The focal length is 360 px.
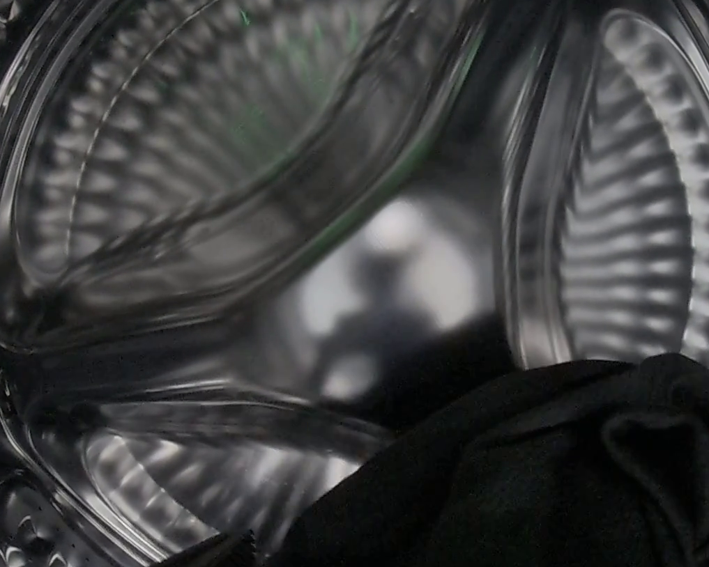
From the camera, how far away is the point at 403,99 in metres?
0.14

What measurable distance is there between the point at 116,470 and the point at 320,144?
226 millimetres

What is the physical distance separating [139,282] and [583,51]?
0.765 feet

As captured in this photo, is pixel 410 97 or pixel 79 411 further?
pixel 79 411

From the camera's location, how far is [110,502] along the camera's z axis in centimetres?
19.3

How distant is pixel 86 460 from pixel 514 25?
33.2 cm

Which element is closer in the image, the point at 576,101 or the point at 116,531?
the point at 576,101

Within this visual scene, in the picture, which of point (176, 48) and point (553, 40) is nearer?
point (553, 40)

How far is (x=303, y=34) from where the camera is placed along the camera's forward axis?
0.15 meters

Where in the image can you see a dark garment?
[539,565]

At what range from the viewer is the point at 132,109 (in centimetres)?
17.5

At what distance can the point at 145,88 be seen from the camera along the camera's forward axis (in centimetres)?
17.4

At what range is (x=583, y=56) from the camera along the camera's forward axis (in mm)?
141

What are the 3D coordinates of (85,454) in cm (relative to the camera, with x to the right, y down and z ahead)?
(-17.4, 9.8, 18.7)

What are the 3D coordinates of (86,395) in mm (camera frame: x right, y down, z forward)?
(-149, 55, 171)

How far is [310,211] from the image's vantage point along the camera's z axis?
0.448 feet

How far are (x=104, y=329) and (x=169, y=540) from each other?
0.15m

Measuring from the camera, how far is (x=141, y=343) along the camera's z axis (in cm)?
16.0
